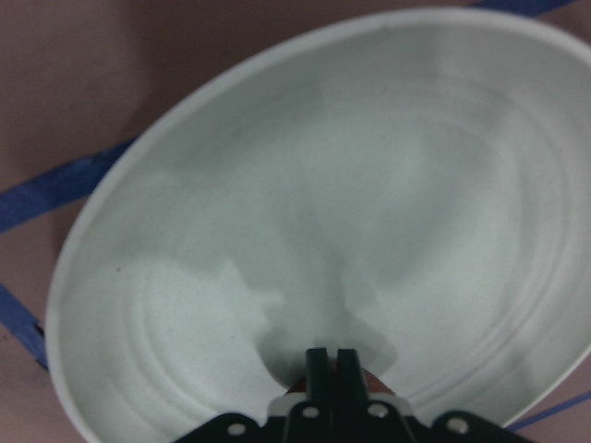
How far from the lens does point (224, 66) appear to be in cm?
11.0

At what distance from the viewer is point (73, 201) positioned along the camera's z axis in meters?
0.119

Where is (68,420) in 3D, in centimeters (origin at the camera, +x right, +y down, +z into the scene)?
(-9.0, 7.8, 16.5)

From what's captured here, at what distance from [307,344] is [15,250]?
0.103 m

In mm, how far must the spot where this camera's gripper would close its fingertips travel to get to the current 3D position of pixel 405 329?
37

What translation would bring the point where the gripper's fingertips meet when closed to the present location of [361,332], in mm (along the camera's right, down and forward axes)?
(13, -14, 9)

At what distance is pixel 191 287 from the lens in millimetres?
138

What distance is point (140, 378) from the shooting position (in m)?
0.144

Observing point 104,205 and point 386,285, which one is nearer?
point 104,205

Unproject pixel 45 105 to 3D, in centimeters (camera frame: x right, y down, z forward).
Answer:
(-6.2, -2.8, 10.5)

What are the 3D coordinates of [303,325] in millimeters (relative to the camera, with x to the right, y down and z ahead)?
(1, 39, 160)

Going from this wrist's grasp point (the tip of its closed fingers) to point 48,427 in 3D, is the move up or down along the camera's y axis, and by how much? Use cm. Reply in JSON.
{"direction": "down", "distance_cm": 2.2}

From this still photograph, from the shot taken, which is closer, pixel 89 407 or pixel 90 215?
pixel 90 215

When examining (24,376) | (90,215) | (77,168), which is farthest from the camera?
(24,376)

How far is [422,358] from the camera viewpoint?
18.8 centimetres

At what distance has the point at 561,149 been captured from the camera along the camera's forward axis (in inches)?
5.32

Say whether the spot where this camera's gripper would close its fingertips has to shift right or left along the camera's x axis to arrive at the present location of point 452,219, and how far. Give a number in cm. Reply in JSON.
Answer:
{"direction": "right", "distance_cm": 4.1}

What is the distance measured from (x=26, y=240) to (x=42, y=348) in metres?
0.044

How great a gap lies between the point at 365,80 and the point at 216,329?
0.096m

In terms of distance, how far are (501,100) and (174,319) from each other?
0.399 ft

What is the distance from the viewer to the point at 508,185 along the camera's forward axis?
147 millimetres

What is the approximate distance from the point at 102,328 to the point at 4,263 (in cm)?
3.4

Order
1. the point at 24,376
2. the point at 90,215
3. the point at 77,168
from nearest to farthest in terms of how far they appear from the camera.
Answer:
the point at 90,215
the point at 77,168
the point at 24,376

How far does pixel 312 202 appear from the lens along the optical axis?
0.132 m

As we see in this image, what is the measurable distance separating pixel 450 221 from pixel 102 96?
115 mm

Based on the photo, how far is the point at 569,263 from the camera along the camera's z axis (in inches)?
6.56

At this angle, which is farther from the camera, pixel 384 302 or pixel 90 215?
pixel 384 302
